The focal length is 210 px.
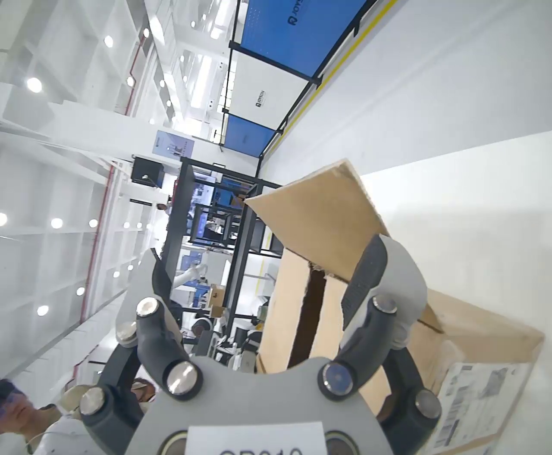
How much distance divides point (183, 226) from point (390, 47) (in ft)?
6.486

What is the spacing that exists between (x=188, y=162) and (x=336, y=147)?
4.849ft

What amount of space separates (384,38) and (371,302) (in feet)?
7.616

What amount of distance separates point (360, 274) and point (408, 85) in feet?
5.484

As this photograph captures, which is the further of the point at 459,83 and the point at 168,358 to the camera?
the point at 459,83

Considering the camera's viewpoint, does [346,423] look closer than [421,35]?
Yes

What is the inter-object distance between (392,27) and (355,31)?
0.743m

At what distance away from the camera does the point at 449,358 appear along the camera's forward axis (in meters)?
0.123

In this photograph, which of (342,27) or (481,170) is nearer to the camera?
(481,170)

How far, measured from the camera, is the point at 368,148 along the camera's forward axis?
1.468m

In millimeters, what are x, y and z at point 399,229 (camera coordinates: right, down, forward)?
(223, 3, 351)

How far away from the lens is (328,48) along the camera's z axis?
2.227 meters

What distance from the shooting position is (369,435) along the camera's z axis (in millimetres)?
49

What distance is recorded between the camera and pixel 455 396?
0.412ft

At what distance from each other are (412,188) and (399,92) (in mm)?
1381

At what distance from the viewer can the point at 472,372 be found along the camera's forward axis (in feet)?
0.411

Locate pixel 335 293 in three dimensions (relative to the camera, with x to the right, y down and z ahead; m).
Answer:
(0.071, 0.071, 0.225)

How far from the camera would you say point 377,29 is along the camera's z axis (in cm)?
164.7

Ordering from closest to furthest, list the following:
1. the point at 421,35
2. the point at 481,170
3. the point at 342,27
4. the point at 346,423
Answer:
the point at 346,423, the point at 481,170, the point at 421,35, the point at 342,27

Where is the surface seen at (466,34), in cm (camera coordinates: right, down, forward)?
(97.5, -96.1, 86.9)

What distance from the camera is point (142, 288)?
0.292ft

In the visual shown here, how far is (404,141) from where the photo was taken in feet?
3.818

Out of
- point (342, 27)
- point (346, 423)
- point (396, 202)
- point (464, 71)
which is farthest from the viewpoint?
point (342, 27)
